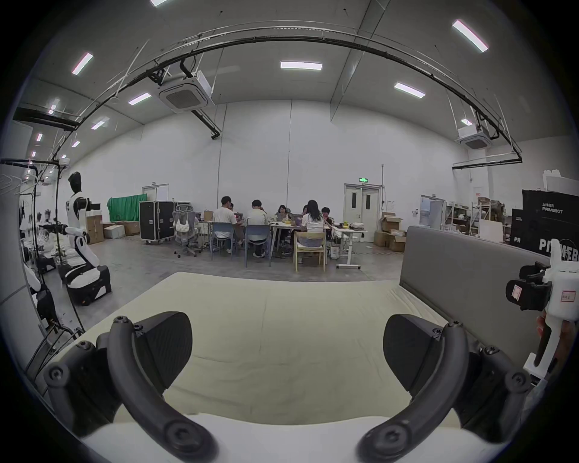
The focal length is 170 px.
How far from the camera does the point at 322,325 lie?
32.02 inches

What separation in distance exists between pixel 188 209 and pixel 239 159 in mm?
3513

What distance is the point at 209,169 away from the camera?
5967 mm

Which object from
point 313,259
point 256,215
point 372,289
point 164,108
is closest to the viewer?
point 372,289

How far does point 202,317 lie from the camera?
2.582 ft

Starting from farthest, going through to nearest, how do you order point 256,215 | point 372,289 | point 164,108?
1. point 164,108
2. point 256,215
3. point 372,289

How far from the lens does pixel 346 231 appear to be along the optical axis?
316.4 centimetres

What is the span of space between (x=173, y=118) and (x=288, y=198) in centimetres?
666.1

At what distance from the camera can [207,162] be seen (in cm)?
592.4

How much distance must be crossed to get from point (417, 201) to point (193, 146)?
9.88m

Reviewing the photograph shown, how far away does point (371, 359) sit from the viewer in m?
0.54

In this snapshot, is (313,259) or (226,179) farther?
(226,179)

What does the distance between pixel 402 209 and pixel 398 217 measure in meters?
0.41

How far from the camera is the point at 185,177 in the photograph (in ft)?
19.66

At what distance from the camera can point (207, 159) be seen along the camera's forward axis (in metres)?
5.91

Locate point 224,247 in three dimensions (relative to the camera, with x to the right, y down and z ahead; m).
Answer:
(-1.718, 0.408, 4.283)

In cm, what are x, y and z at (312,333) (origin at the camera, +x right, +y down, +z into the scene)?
(11.2, 49.7, 74.5)

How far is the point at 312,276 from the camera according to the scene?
2.86 m

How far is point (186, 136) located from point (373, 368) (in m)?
8.47

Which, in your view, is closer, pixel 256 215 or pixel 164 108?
pixel 256 215

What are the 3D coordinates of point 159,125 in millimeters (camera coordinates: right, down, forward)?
(-6257, -5125, 5559)

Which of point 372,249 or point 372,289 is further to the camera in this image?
point 372,249

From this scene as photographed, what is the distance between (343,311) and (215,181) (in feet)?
21.32
